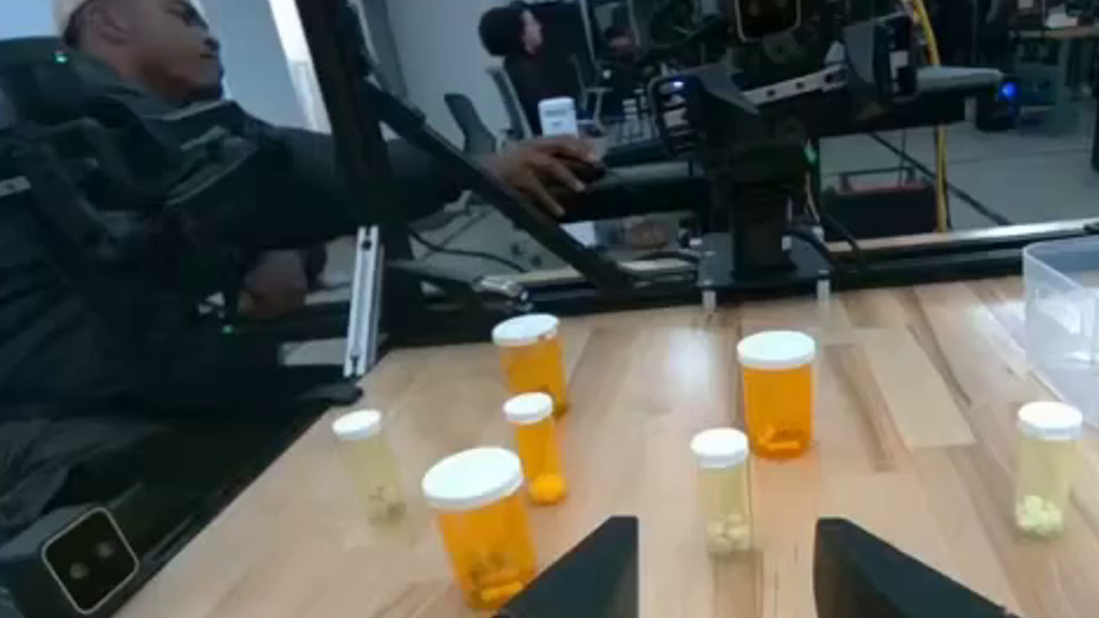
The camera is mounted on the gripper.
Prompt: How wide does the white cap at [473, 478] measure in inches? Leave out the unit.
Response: 1.7

